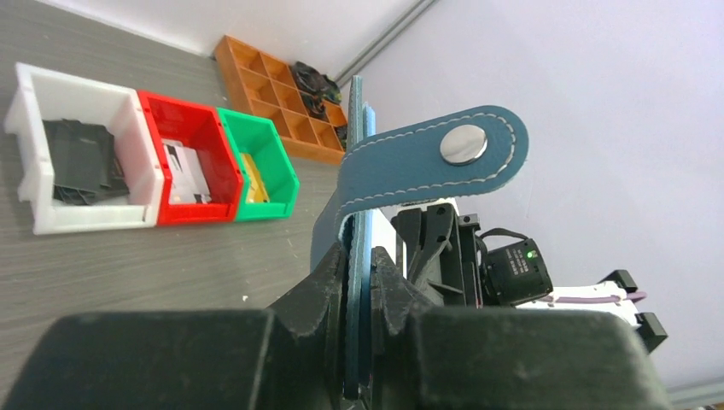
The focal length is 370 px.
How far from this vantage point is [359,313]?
0.335ft

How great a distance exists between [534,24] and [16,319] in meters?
0.993

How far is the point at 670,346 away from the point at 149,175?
93.6 centimetres

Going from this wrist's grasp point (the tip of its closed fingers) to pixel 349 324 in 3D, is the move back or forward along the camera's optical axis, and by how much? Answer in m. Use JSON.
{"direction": "back", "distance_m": 0.050}

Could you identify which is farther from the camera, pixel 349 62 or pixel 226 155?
pixel 349 62

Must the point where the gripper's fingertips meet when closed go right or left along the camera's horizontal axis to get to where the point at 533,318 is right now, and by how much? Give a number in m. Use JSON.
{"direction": "right", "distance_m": 0.018}

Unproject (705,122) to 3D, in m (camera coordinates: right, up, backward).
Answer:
(0.625, 0.154, -0.663)

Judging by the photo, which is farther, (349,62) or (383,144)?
(349,62)

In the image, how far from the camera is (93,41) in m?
0.575

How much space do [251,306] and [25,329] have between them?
25.6 cm

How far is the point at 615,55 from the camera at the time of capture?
733 mm

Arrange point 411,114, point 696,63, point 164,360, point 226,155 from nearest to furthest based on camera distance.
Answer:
point 164,360 → point 226,155 → point 696,63 → point 411,114

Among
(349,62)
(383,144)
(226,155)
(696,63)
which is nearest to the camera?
(383,144)

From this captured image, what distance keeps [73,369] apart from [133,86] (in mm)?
686

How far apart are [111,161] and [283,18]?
51.1 centimetres

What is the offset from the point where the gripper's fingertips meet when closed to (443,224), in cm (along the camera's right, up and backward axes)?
(7.0, 0.4, -15.6)

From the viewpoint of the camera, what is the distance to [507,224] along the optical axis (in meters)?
0.852

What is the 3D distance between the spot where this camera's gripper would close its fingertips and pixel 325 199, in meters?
0.690

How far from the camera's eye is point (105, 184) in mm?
454

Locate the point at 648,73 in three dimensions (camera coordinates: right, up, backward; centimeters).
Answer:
(55.5, 25.8, -70.5)

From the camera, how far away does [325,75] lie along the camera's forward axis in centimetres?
100.6

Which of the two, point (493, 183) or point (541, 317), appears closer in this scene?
point (541, 317)

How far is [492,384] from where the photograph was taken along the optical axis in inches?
1.19

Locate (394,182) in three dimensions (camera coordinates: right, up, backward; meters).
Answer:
(0.009, 0.007, -0.102)

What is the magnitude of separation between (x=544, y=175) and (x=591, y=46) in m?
0.278

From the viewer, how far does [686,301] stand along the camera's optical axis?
2.242 feet

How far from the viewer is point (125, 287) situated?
430 millimetres
